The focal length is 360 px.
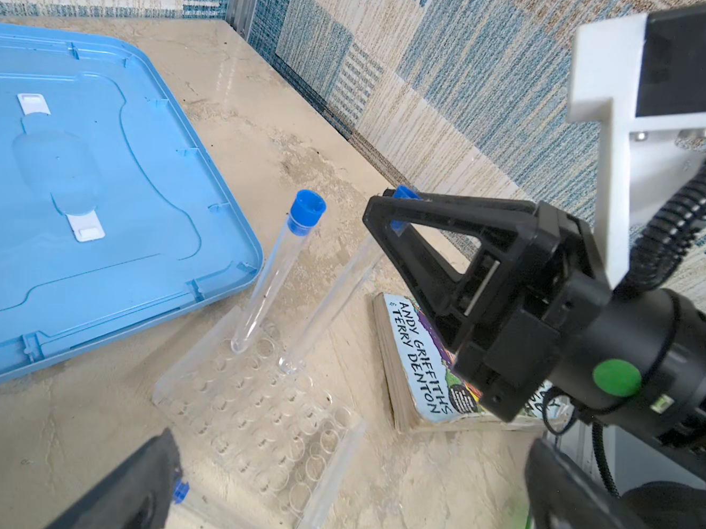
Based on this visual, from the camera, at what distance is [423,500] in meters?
0.299

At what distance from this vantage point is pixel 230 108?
18.10 inches

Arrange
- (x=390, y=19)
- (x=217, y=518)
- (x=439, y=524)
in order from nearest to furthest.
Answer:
(x=217, y=518)
(x=439, y=524)
(x=390, y=19)

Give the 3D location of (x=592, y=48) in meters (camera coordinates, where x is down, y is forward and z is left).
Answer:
(-0.071, 0.124, -0.084)

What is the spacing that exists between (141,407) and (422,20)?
0.519 m

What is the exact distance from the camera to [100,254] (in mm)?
278

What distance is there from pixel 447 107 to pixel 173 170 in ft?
1.214

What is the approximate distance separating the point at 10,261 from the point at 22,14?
1.154ft

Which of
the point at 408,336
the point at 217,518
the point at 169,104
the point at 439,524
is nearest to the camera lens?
the point at 217,518

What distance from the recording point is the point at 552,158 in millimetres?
459

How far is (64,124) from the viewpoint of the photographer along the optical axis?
0.326 metres

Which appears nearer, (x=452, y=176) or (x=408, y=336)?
(x=408, y=336)

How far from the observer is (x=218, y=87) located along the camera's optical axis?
18.60 inches

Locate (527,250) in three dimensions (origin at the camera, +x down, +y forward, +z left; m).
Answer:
(-0.005, 0.140, -0.068)

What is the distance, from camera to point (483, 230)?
15.1 centimetres

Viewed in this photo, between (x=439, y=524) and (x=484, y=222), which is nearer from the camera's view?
(x=484, y=222)

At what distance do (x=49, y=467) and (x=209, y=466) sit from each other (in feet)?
0.289

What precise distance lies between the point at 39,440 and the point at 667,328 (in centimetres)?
32.4

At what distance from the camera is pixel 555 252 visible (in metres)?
0.148

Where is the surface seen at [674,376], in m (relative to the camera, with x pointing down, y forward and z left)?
(0.039, 0.134, -0.119)

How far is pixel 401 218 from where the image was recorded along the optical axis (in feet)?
0.580

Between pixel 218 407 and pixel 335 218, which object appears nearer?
pixel 218 407
